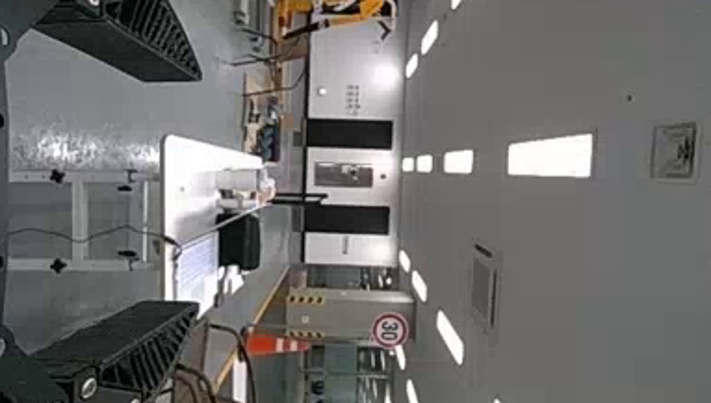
Tell me how far into the scene the spot at column 606, row 311 sits, measured from the camera. Give it in m.
Answer: 2.33 meters
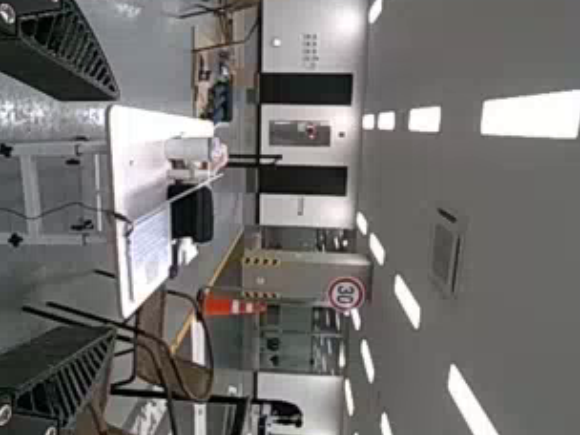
Tell me how far into the scene the spot at column 575, row 128 sits, measured from the camera. Give it in m.
Answer: 2.35 meters
